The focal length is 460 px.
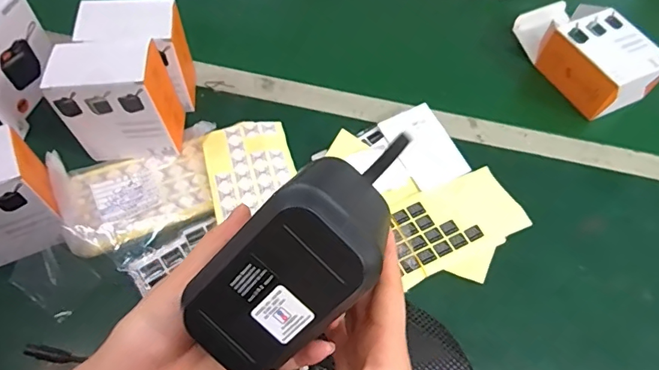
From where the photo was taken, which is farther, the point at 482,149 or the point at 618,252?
the point at 482,149

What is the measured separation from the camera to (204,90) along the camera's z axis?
0.60 metres

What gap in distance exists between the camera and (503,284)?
0.46 meters

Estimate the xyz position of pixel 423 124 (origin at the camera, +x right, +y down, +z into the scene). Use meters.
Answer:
(0.113, -0.072, 0.562)

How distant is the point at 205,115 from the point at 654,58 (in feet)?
1.83

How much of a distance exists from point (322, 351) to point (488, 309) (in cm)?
29.0

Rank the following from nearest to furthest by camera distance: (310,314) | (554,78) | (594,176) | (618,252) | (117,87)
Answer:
1. (310,314)
2. (117,87)
3. (618,252)
4. (594,176)
5. (554,78)

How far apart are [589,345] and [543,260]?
0.298ft

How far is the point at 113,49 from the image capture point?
0.46 metres

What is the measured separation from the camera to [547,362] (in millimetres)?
428

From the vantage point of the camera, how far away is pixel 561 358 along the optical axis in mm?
431

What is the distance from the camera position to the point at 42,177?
1.425ft

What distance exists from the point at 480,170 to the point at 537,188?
69mm

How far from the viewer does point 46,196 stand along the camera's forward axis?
16.63 inches

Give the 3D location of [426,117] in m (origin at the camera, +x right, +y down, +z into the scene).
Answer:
(0.117, -0.081, 0.566)

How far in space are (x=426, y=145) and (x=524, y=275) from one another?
182 millimetres

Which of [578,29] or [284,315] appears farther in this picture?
[578,29]

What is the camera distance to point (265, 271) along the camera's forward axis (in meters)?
0.18

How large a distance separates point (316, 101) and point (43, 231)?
0.34 metres

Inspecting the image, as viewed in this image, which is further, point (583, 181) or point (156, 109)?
point (583, 181)

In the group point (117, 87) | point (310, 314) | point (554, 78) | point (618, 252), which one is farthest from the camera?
point (554, 78)

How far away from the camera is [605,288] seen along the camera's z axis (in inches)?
18.44

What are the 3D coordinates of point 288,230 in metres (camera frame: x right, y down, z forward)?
(-0.016, 0.018, 0.176)
